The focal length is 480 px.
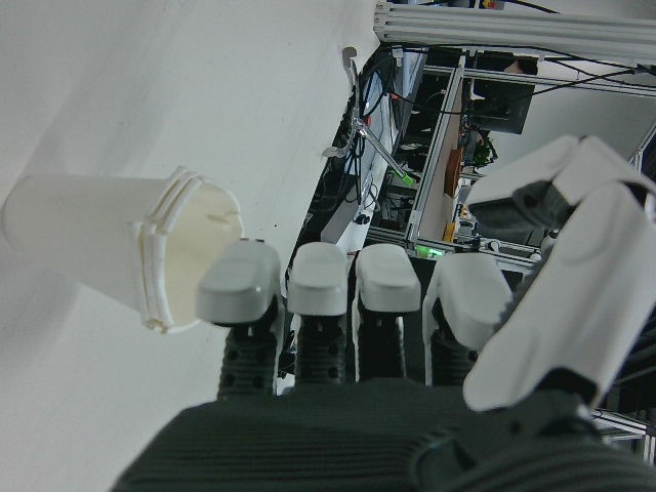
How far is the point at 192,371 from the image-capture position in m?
0.495

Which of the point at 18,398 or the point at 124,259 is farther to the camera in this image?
the point at 18,398

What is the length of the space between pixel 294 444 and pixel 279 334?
6.4 centimetres

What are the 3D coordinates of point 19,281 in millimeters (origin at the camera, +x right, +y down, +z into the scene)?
(-186, 19, 285)

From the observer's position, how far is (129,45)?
0.326 metres

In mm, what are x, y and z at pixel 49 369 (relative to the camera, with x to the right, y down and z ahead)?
(-189, 81, 320)

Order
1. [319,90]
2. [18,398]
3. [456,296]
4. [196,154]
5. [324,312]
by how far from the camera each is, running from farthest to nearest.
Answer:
[319,90], [196,154], [18,398], [324,312], [456,296]

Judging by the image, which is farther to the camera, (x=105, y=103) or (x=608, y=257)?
(x=105, y=103)

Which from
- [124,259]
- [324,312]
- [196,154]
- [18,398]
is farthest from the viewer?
[196,154]

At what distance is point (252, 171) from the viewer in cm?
53.3

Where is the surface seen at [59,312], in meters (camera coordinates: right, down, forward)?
(-0.181, 0.042, 0.319)

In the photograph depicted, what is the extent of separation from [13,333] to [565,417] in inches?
12.50

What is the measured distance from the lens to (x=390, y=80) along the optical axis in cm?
100.2

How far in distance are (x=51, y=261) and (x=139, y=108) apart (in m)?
0.136

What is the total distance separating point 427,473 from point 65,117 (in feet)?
0.999

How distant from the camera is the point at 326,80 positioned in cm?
67.8

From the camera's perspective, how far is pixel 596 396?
74 mm

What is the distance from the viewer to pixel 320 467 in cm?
7.1

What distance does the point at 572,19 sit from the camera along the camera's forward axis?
2.264ft

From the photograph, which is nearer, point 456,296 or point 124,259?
point 456,296

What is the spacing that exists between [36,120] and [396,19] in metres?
0.677

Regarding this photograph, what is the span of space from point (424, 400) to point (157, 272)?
0.560 ft

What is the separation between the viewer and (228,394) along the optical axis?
0.119 m
